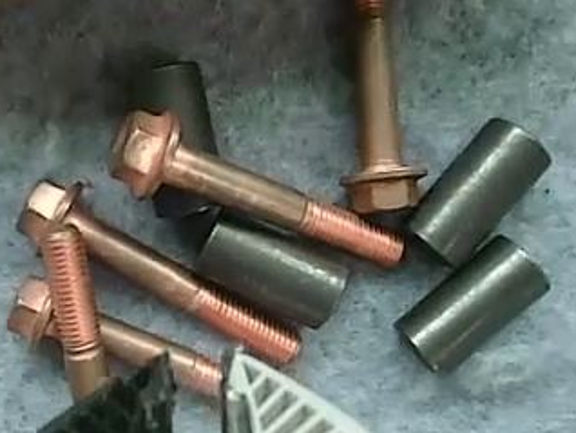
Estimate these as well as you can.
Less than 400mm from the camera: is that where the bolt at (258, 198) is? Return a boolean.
True
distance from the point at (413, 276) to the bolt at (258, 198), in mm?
~50mm.
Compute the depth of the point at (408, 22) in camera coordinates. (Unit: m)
~0.207m.
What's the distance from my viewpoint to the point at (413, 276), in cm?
~20.9cm.
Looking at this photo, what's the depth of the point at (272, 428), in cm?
~10.3cm.
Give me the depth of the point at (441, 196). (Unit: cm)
~19.6cm.
